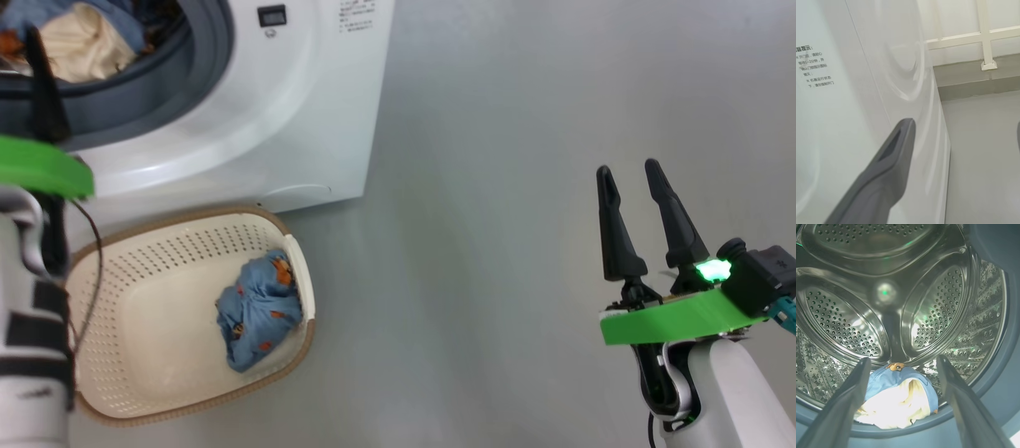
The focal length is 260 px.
Pixel column 981, row 155 is how far from the camera? (Unit: inches) Estimated at 32.1 inches.
I need to know which of pixel column 921, row 215 and pixel column 999, row 162 is farther from the camera. The farther one is pixel column 999, row 162.
Which is the far one, pixel column 819, row 120 or pixel column 804, row 213? That's pixel column 804, row 213.
Compute the depth of pixel column 864, row 28 in camera coordinates. (Unit: inches) Its depth is about 13.4 inches.
Using depth, how far is pixel column 819, row 120 from pixel column 981, row 155? (Unit: inches) Looks like 23.7 inches.
How far back from the lens is pixel column 994, row 5? (Unit: inches) Pixel column 994, row 5 sits about 44.9 inches away.
How far would I have to move to get from pixel column 921, row 215 to pixel column 999, row 162 in a straight line? (Unit: inches) 15.2 inches
